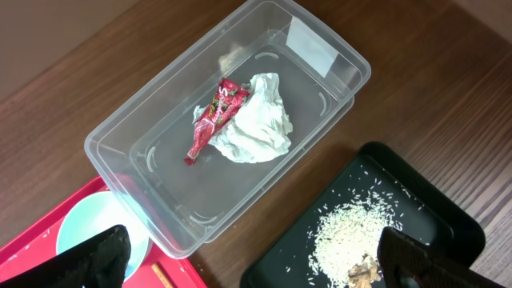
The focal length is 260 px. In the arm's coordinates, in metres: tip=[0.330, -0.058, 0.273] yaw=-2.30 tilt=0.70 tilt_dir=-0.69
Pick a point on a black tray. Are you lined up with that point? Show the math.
Black tray: pixel (440, 225)
Where the gripper would land if lowered straight down: (260, 221)
Offset right in the picture ≈ 0.253 m
Offset up in the picture ≈ -0.003 m
Picture right, in the arm's axes = (cos(yaw), sin(yaw)) = (cos(-2.30), sin(-2.30)) = (-0.666, -0.746)
Picture up, in the arm's axes = (-sin(yaw), cos(yaw)) = (0.746, -0.666)
Move = offset right × picture right + offset up × picture up = 0.253 × (-0.666, -0.746) + (-0.003) × (0.746, -0.666) = (-0.171, -0.187) m
Target = tip + move = (0.330, -0.058) + (-0.171, -0.187) = (0.159, -0.245) m
Distance to move = √((-0.171)² + (-0.187)²) = 0.253 m
Lined up (within 0.02 m)? 0.253 ≥ 0.02, so no
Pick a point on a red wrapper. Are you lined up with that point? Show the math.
Red wrapper: pixel (230, 97)
Where the gripper would land if lowered straight down: (260, 221)
Offset right in the picture ≈ -0.044 m
Offset up in the picture ≈ 0.175 m
Picture right, in the arm's axes = (cos(yaw), sin(yaw)) = (cos(-2.30), sin(-2.30)) = (-0.666, -0.746)
Picture up, in the arm's axes = (-sin(yaw), cos(yaw)) = (0.746, -0.666)
Move = offset right × picture right + offset up × picture up = -0.044 × (-0.666, -0.746) + 0.175 × (0.746, -0.666) = (0.160, -0.084) m
Target = tip + move = (0.330, -0.058) + (0.160, -0.084) = (0.490, -0.142) m
Distance to move = √(0.160² + (-0.084)²) = 0.181 m
Lined up (within 0.02 m)? 0.181 ≥ 0.02, so no
